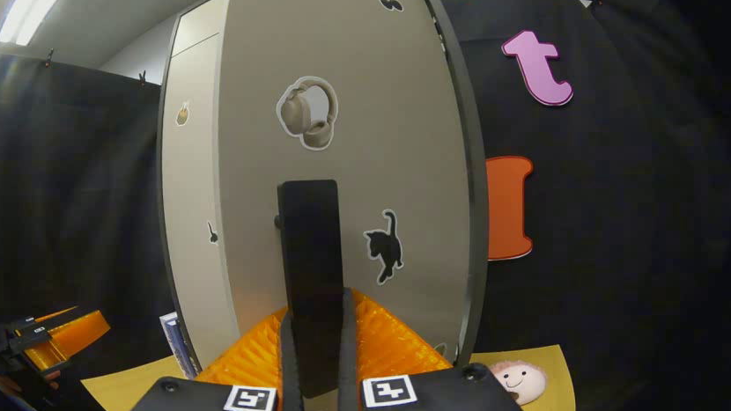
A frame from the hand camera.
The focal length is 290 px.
**How far off is point (400, 229) from whoever took this picture? No need to be exact.**
7 inches.

**Which of point (237, 367) and point (227, 139) is at the front, depth-wise?**
Point (237, 367).

**What distance is point (230, 214) from the camera at? No need to be exact.**
5 inches.

**Which is closer to the camera if you compare point (520, 40) and point (239, 230)?**
Point (239, 230).

**what is distance between point (520, 40) and point (239, 230)
No need to be exact.**
27 inches.

**So how far away from us is point (237, 253) in this picture? No need to be exact.**
5 inches.

